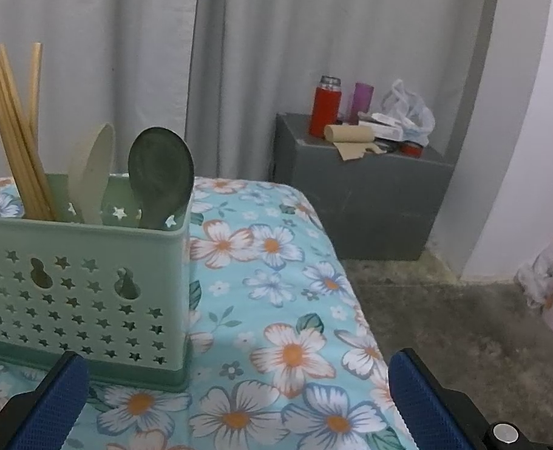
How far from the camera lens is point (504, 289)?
126.2 cm

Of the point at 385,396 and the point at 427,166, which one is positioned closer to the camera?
the point at 385,396

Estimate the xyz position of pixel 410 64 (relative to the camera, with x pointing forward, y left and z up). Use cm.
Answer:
(120.1, -49.0, 58.1)

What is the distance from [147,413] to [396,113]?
47.41 inches

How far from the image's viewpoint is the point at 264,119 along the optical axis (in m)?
1.196

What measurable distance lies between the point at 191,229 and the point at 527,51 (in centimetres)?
113.2

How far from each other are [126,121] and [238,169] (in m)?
0.401

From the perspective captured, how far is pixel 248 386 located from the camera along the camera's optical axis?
250 mm

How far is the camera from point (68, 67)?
0.955 m

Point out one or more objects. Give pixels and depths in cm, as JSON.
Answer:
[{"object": "red flask", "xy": [326, 105], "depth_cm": 103.7}, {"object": "grey cabinet", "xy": [364, 194], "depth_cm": 109.3}, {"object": "green perforated utensil holder", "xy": [73, 290], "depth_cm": 19.7}, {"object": "dark green spoon", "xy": [159, 175], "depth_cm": 20.3}, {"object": "floral tablecloth", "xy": [278, 399], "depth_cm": 24.3}]

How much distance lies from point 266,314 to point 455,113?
1.348 metres

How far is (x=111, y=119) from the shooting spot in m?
1.074

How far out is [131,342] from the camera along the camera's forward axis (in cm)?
22.4

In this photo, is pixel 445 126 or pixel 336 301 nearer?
pixel 336 301

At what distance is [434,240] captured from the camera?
1.370 m

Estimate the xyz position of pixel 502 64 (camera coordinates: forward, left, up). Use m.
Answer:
(0.984, -0.752, 0.537)

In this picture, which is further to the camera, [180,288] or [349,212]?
[349,212]

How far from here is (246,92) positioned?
1.078 metres
